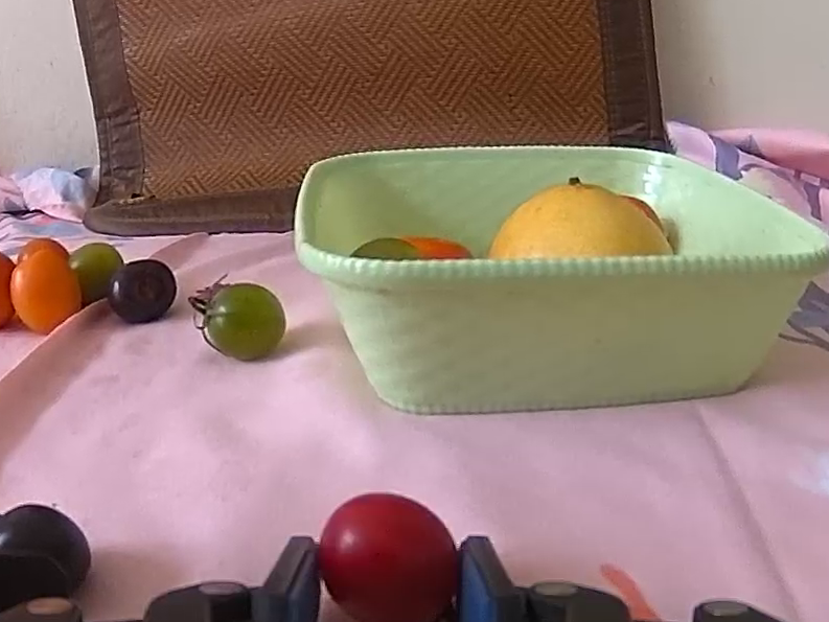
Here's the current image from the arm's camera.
Query: Does the left half of the photo contain more or less of the dark plum than the right half?
Result: more
Query: In the camera's image, would moving the red tomato at <386, 561> straight to the left head it toward the dark plum?
Result: yes
Query: If they were matching objects, which would take up more pixels in this wrist-camera shot, the red tomato at <386, 561> or the dark plum?
Result: the red tomato
Query: Suppose the green tomato at <247, 318> gets towed away from the red tomato at <386, 561>. Which side of the green tomato at <247, 318> is at the back, right or left?
Result: right
Query: Would a small pan to the right move the green basket at <557, 340> closer to the edge of the picture?
Result: no
Query: Cropping slivers off the image's upper edge, which object is lost sooner, the red tomato at <386, 561> or the green tomato at <247, 318>?
Result: the green tomato
